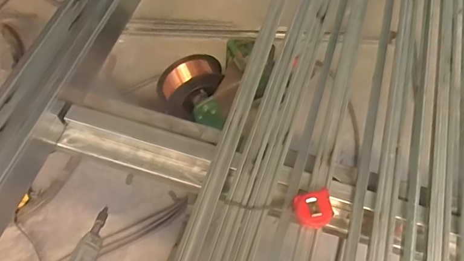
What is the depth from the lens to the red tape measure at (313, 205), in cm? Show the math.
Edges: (295, 214), (331, 205)
Actual span across the line of sight ~ 7.1 cm
Apparent span = sqrt((331 - 295)**2 + (214 - 205)**2) = 37 px
Focal length ~ 380 px
Depth = focal length * actual span / apparent span = 380 * 7.1 / 37 = 72.9 cm
